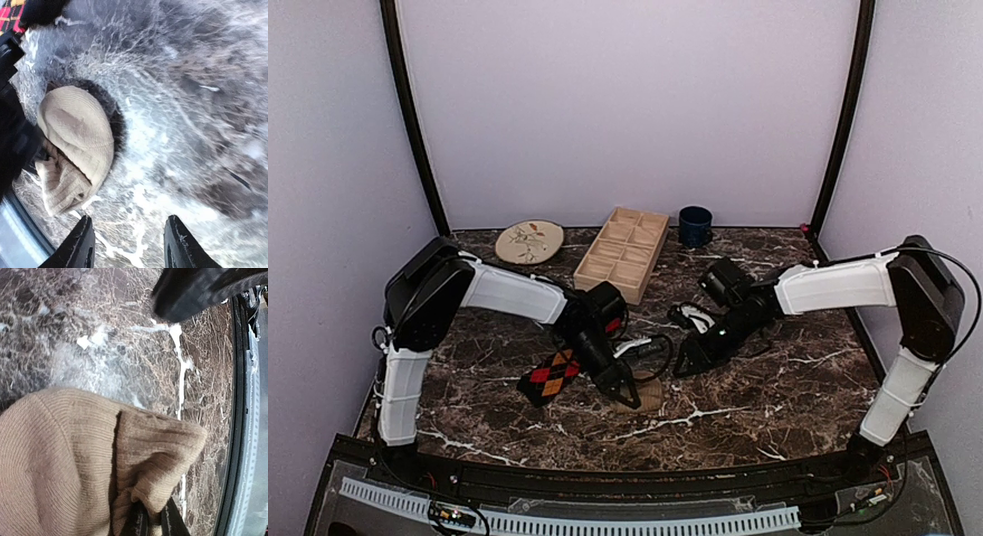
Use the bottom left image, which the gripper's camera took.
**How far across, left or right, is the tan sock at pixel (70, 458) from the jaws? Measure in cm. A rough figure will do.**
3cm left, more or less.

